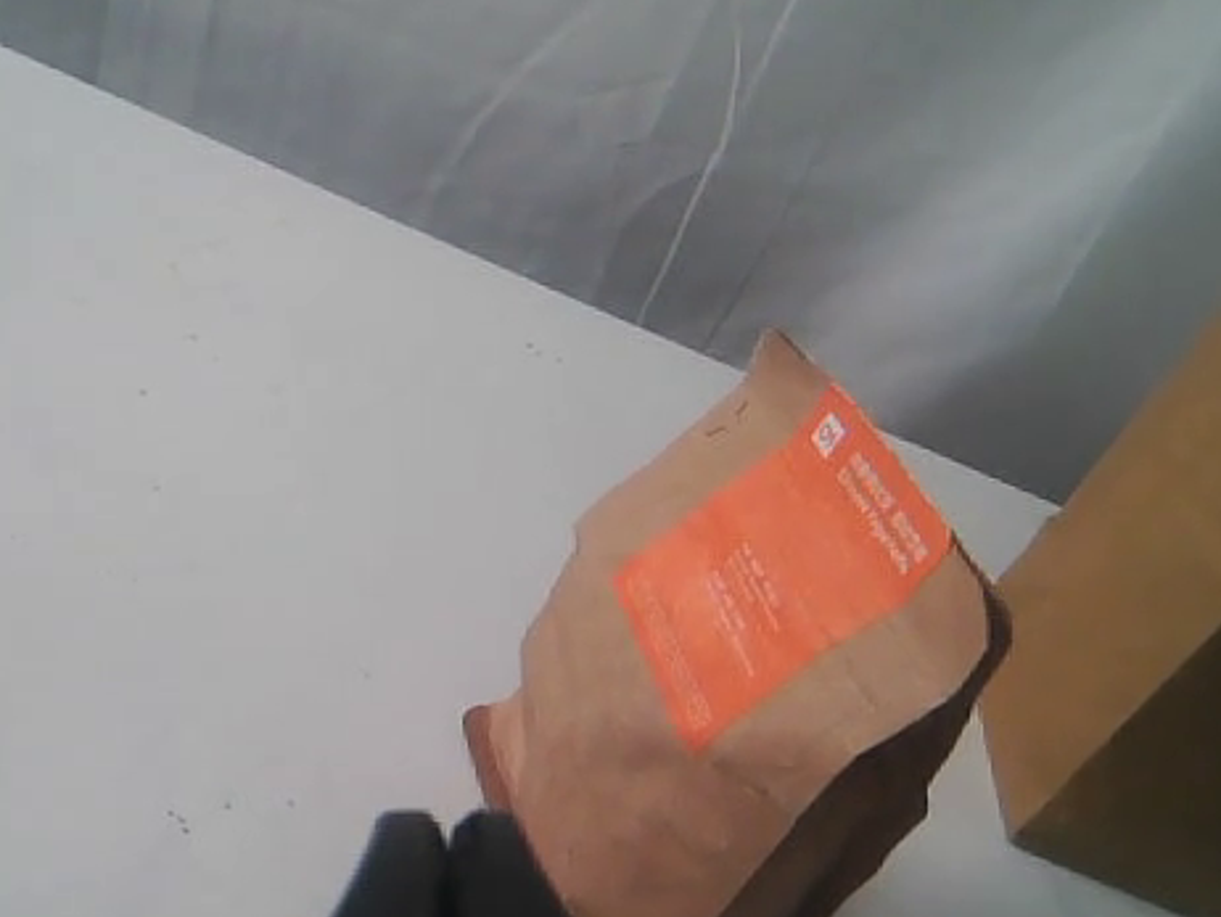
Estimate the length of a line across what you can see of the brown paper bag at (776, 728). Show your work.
Actual span ≈ 12.4 cm
Endpoints: (575, 550), (900, 837)
Apparent span = sqrt((900 - 575)^2 + (837 - 550)^2) = 434 px
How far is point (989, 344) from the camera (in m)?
0.821
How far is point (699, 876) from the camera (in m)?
0.346
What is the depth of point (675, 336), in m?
0.871
